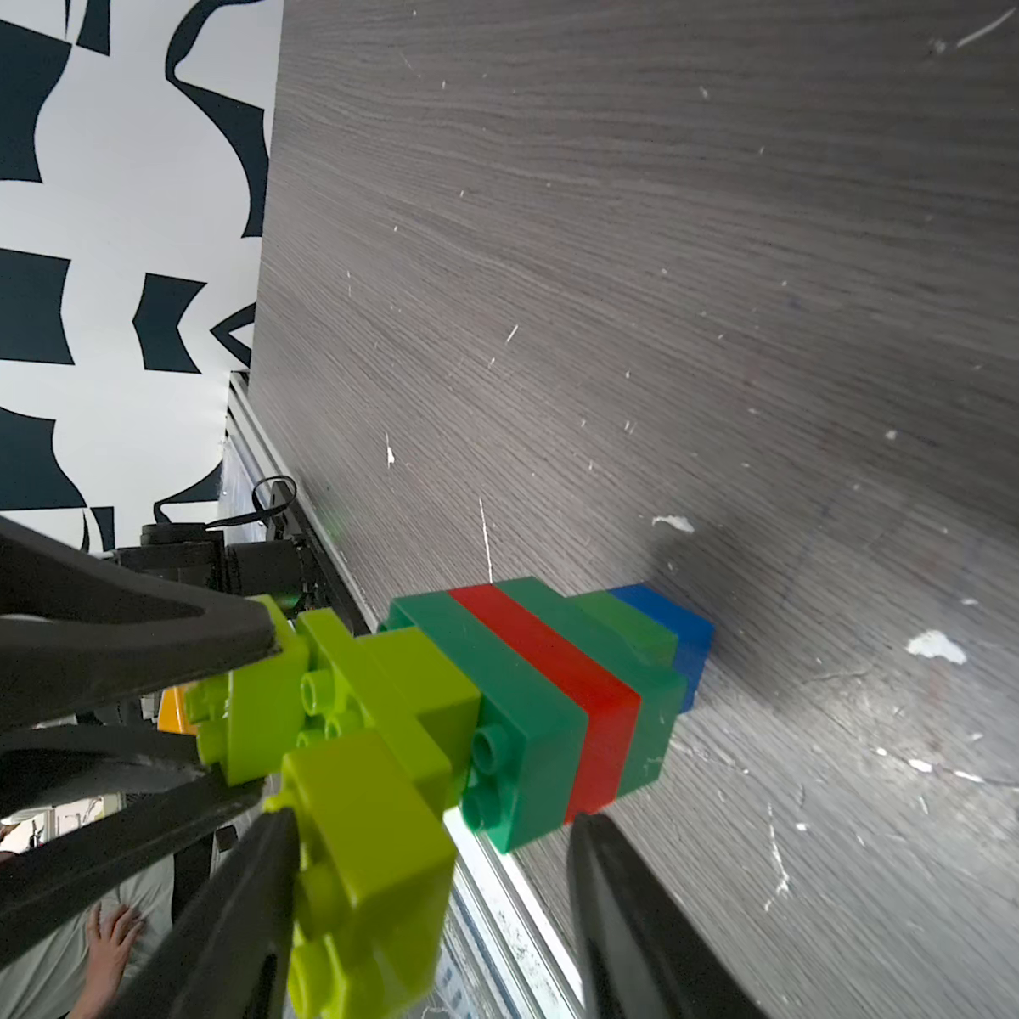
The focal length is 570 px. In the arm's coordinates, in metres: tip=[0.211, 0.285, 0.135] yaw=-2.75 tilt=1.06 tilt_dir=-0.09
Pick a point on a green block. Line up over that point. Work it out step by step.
Green block: at (548, 696)
Spot straight below the gripper: (451, 840)
Offset right in the image ~ -0.025 m (measured in the arm's xy plane; from this camera angle, the point appears right of the landing spot)
Offset up in the image ~ 0.007 m
Image right, in the arm's axes = (cos(yaw), sin(yaw)) = (cos(-2.75), sin(-2.75)) = (-0.924, -0.382)
Image up, in the arm's axes = (-sin(yaw), cos(yaw)) = (0.382, -0.924)
Move = offset right * image right + offset up * image up = -0.025 * (-0.924, -0.382) + 0.007 * (0.382, -0.924) = (0.026, 0.003) m
Goal = tip + move = (0.211, 0.285) + (0.026, 0.003) = (0.237, 0.288) m
Length of the move = sqrt(0.026**2 + 0.003**2) = 0.026 m
Lined up before moving (within 0.02 m)? 0.026 >= 0.02, so no
